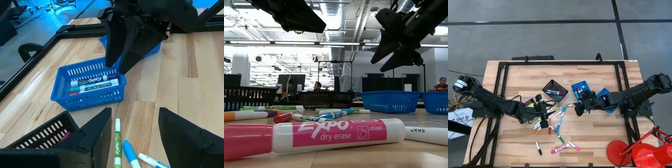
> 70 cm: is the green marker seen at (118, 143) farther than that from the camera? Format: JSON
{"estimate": false}
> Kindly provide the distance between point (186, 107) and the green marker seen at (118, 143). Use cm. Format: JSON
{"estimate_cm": 14.9}
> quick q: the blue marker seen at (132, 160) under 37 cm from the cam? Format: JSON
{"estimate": true}
